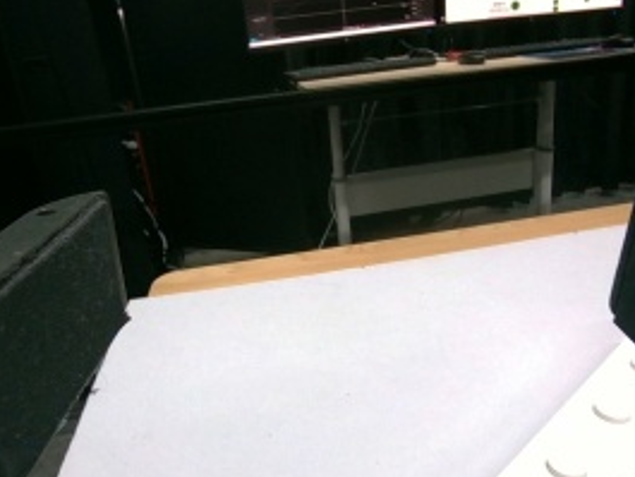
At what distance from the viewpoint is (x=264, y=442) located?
0.896ft

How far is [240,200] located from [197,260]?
12.88 inches

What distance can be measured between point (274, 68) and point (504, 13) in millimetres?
854

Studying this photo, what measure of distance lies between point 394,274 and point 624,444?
10.01 inches

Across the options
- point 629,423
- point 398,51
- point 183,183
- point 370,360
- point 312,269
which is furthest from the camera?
point 183,183

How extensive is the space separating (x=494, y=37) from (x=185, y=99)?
1223 millimetres

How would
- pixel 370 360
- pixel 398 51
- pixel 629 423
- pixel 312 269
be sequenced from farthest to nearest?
pixel 398 51 → pixel 312 269 → pixel 370 360 → pixel 629 423

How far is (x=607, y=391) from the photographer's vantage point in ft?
0.774

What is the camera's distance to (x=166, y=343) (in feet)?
1.246

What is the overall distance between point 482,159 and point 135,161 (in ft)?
4.496

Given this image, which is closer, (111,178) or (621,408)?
(621,408)

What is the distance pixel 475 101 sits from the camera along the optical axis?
2284 millimetres

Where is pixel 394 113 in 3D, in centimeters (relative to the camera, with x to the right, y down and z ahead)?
(34.2, -55.5, 230.9)

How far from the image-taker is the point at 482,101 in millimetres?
2285

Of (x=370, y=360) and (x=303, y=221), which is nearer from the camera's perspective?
(x=370, y=360)

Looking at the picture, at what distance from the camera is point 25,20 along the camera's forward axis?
1.235 meters

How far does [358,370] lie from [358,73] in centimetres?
138.5

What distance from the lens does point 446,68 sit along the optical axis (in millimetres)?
1510

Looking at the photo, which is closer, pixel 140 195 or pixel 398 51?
pixel 398 51

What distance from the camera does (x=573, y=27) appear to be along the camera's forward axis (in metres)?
2.017

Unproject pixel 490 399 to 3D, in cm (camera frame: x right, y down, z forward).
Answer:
(9.6, 8.9, 28.6)

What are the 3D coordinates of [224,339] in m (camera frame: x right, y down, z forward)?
(-0.067, 0.073, 0.379)

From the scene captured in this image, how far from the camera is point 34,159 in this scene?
1.325 m
